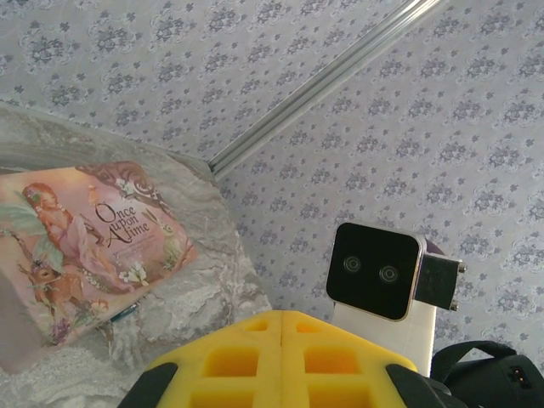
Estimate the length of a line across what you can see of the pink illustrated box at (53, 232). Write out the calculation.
Physical size ≈ 17.9 cm
Opposite edges: (19, 173), (105, 319)
Apparent size = sqrt((105 - 19)^2 + (319 - 173)^2) = 169 px
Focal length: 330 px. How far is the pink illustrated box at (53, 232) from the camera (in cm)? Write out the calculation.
Distance from the camera = focal length * physical size / apparent size = 330 * 17.9 / 169 = 35.0 cm
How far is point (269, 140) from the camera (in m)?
0.876
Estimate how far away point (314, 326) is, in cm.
8.0
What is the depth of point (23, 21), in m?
0.424
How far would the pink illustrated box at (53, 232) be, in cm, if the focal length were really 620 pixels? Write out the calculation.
Distance from the camera = focal length * physical size / apparent size = 620 * 17.9 / 169 = 65.7 cm
